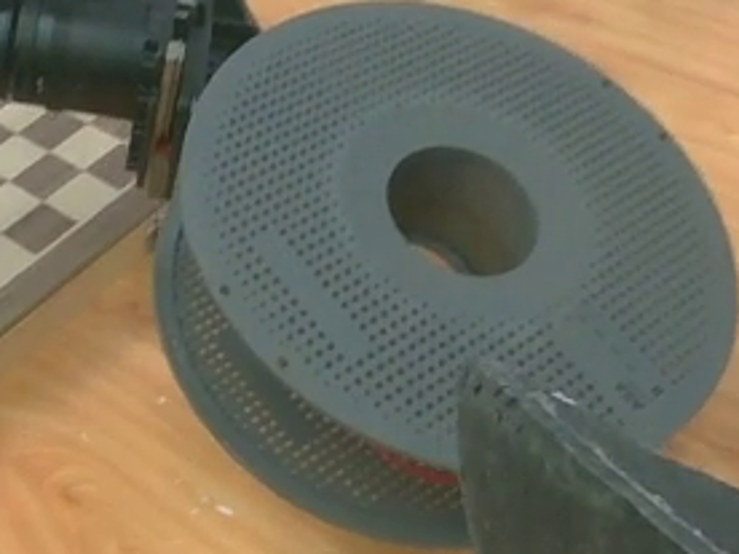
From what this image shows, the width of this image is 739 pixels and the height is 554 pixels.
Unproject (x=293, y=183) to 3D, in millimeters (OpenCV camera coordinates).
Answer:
(-27, -32, 392)

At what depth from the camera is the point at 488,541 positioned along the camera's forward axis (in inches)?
5.43

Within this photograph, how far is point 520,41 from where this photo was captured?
1.473 feet

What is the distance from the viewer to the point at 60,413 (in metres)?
0.535

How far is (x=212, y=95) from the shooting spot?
40.1 centimetres

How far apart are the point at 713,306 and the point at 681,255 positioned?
0.020 m

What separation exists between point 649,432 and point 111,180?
34.0 centimetres

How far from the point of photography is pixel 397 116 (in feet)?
1.378

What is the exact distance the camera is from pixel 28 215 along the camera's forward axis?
0.599 m

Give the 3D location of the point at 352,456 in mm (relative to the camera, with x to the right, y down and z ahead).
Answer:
(-7, 61, 399)

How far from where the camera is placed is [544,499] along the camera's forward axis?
117 mm

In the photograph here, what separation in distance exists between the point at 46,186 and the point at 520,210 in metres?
0.301

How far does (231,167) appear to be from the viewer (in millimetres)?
389

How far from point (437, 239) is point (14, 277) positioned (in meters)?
0.235

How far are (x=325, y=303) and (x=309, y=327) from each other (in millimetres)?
10

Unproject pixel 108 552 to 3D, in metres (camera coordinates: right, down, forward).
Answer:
(-0.111, 0.118, 0.481)

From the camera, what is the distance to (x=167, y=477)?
0.507 m

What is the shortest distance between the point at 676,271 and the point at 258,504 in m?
0.197
